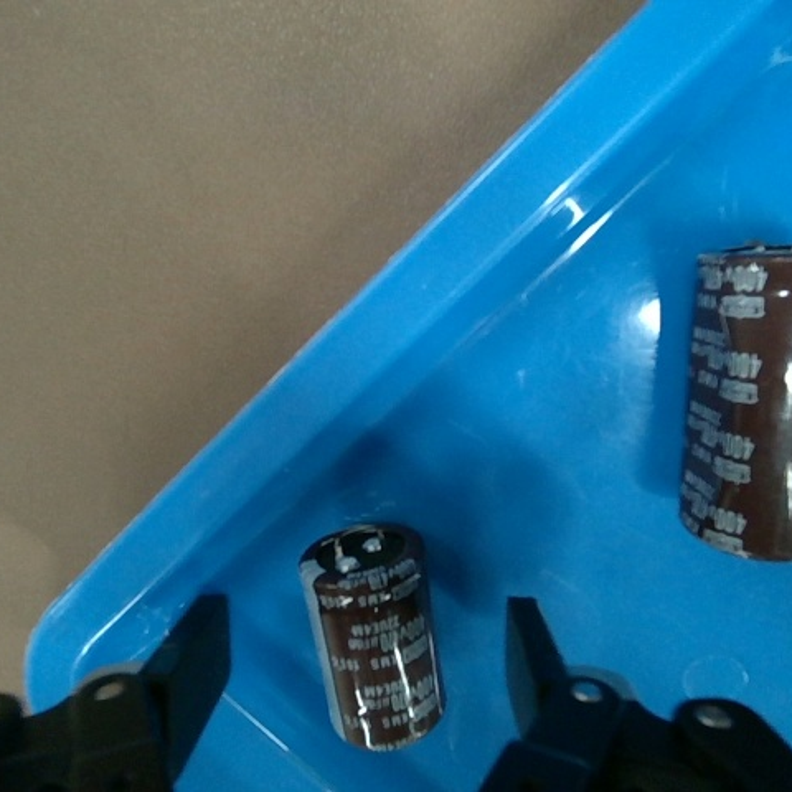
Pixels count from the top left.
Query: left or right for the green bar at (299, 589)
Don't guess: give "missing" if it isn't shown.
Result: missing
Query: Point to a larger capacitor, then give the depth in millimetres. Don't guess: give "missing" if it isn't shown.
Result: (771, 405), 121 millimetres
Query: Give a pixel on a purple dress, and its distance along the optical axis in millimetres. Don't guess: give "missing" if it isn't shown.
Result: missing
